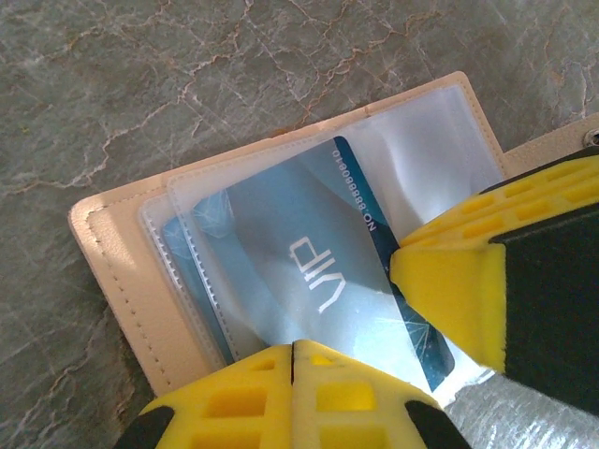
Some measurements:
Quick sanity check: the spot at 153,91 more than 7 centimetres out from the camera? Return a boolean.
True
I want to know how far the spot at 177,174 is from the camera. (Unit: centimetres)
9.8
Camera distance of the spot at 305,322, in centimetres?
10.0
Can you estimate how far the spot at 305,322 is from the spot at 177,174, in centimetres?
5.3
